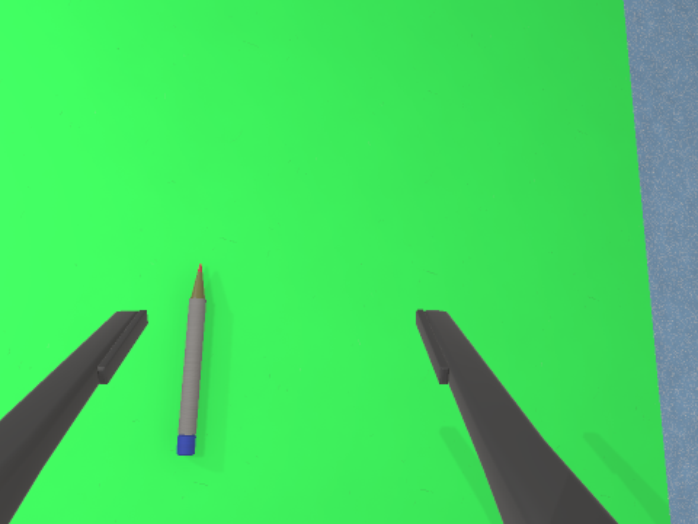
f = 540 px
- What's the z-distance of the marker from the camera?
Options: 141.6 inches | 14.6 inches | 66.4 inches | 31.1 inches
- 14.6 inches
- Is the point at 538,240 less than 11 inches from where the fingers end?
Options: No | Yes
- No
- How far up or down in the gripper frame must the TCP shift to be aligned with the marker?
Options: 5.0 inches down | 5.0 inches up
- 5.0 inches down
